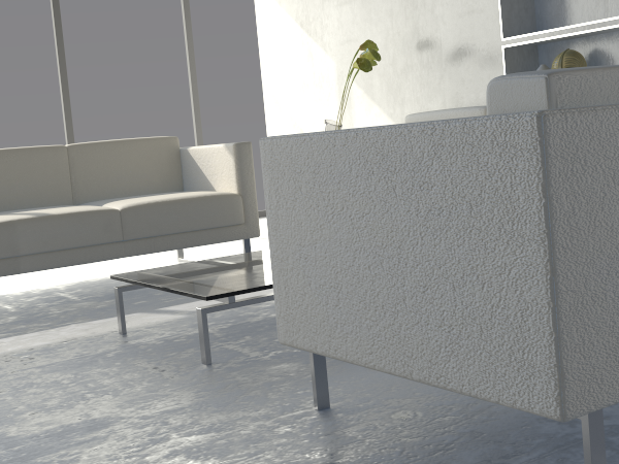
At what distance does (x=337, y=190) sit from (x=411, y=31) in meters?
3.08

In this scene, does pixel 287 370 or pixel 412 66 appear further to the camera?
pixel 412 66

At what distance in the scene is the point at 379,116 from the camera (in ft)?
16.0

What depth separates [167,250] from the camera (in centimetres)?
398

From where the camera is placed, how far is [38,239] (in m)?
3.66

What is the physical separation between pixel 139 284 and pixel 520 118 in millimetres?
1804

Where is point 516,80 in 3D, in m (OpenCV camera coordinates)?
(0.32, -0.23, 1.38)

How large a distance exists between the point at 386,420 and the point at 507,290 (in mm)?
629

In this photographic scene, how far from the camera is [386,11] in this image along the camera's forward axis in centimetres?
472

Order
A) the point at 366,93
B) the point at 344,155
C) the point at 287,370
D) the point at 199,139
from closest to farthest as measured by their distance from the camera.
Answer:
the point at 344,155 < the point at 287,370 < the point at 366,93 < the point at 199,139

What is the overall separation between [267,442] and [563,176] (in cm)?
85

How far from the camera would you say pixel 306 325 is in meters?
1.83

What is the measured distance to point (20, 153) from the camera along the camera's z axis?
4207 mm

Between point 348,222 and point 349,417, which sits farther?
point 349,417

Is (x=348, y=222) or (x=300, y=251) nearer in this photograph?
(x=348, y=222)

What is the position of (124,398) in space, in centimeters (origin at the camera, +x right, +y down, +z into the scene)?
(-44, 40, 224)

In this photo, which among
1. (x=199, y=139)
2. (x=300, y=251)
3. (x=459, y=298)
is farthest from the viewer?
(x=199, y=139)

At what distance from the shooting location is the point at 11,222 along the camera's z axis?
3616mm

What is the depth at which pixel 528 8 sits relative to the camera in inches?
162

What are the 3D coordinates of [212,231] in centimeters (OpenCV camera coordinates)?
(-43, 0, 408)

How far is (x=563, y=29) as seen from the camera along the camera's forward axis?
373 cm

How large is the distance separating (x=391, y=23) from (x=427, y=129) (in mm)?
3395

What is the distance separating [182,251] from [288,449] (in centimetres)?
317
